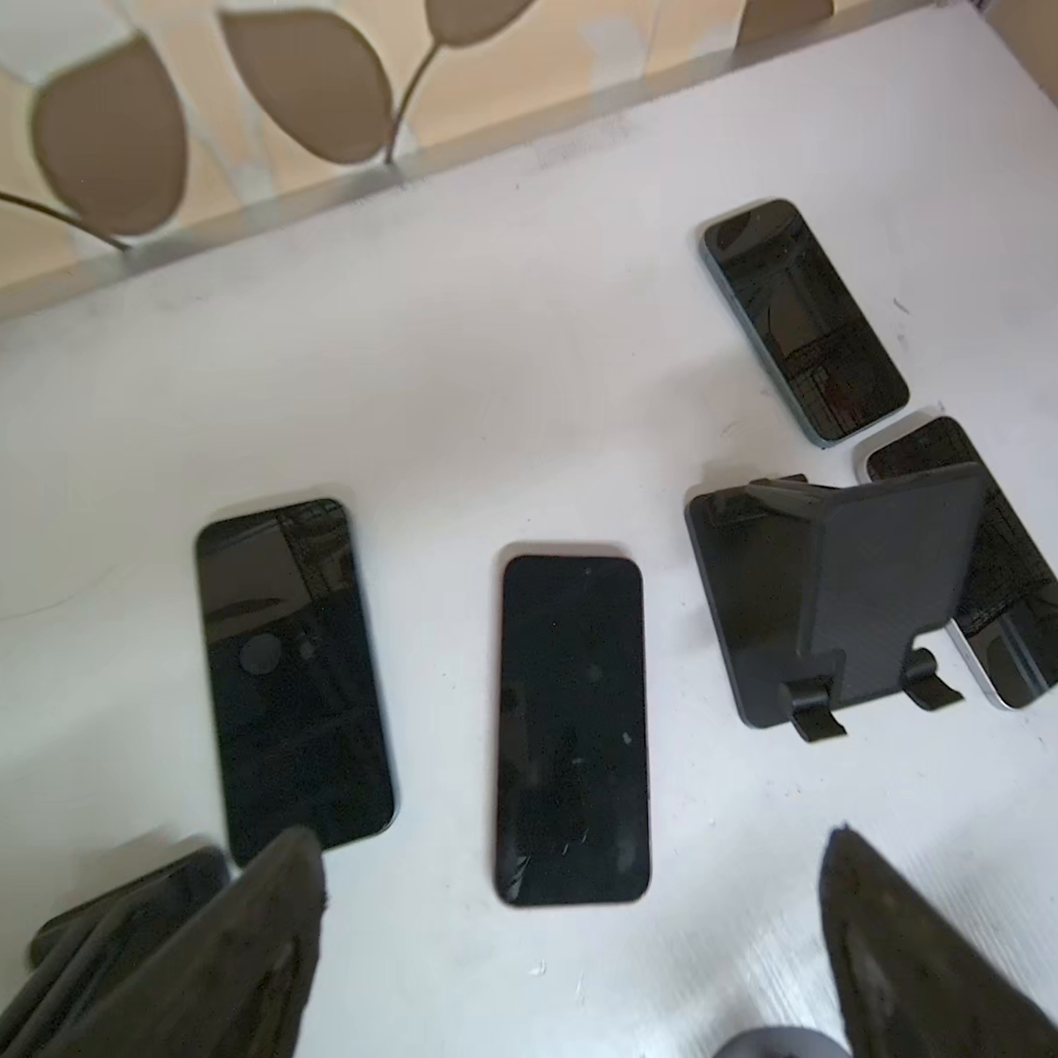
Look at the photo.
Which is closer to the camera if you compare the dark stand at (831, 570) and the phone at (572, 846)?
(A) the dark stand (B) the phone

(A)

